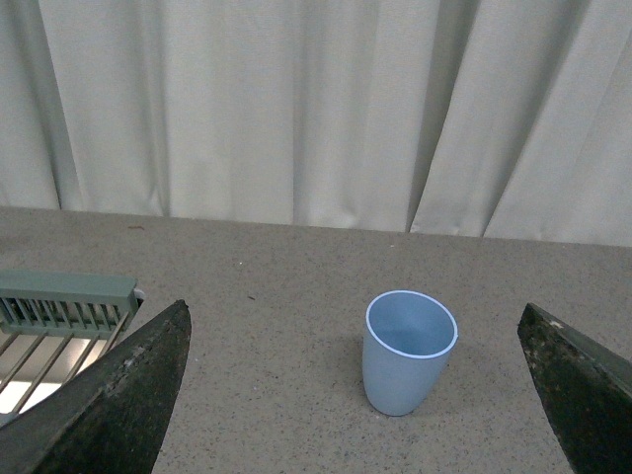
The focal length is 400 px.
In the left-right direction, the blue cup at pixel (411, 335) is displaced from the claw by 9 cm to the right.
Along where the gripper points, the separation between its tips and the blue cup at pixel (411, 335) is 21 cm.
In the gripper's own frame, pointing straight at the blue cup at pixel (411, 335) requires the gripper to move down.
